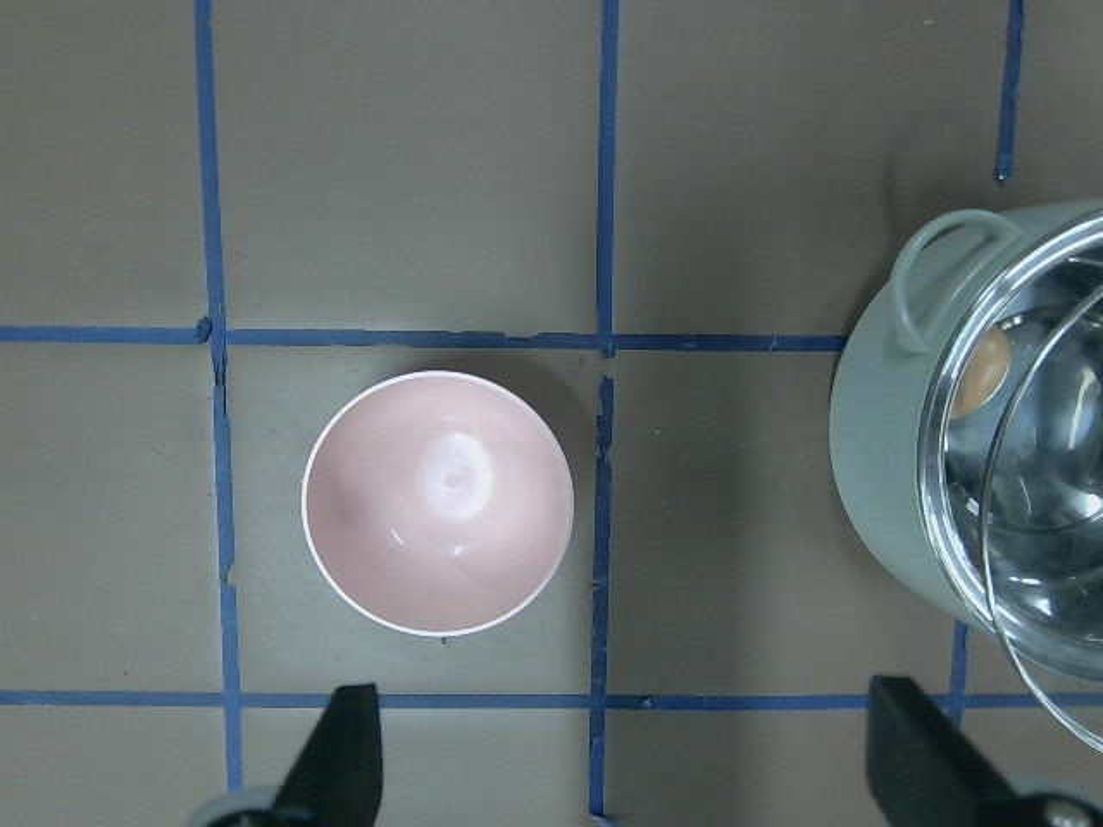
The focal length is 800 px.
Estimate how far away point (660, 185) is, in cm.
48.2
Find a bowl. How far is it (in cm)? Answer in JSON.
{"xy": [438, 491], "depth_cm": 49.7}
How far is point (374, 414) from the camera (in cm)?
46.0
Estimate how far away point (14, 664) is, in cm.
51.3
